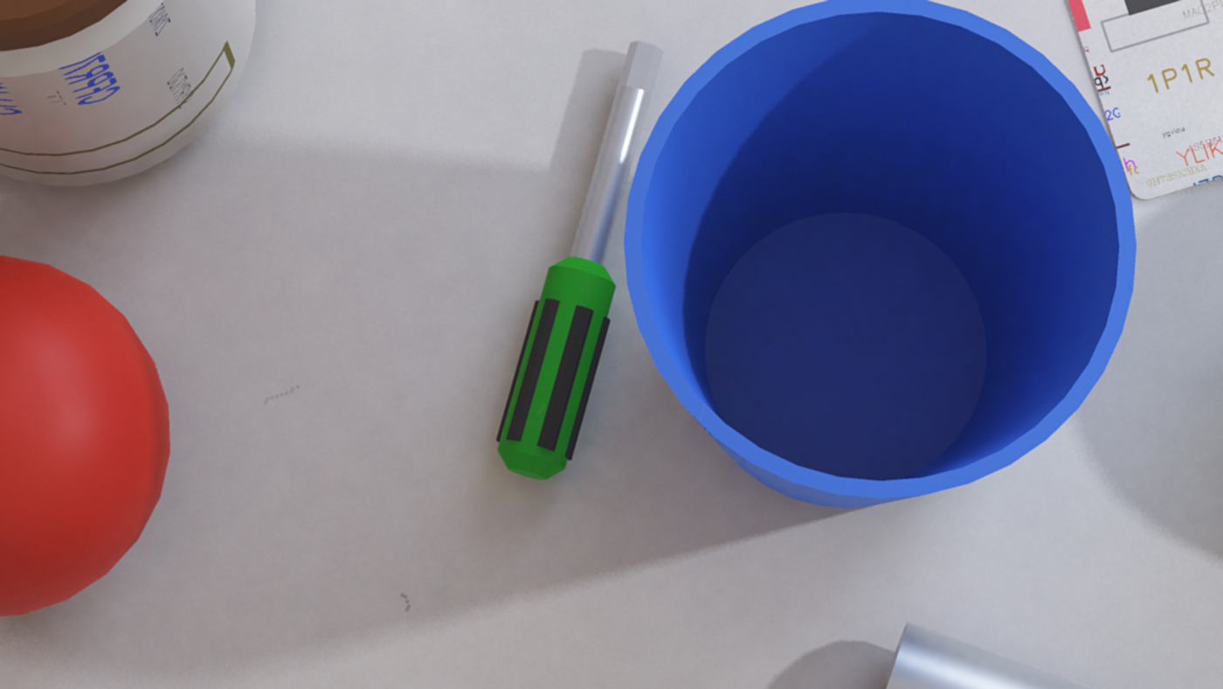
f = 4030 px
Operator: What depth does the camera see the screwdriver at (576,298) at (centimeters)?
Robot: It's roughly 79.8 centimeters from the lens.
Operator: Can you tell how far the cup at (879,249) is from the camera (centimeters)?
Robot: I'd say 81.0 centimeters.
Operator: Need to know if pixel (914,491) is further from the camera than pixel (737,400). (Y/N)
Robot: N
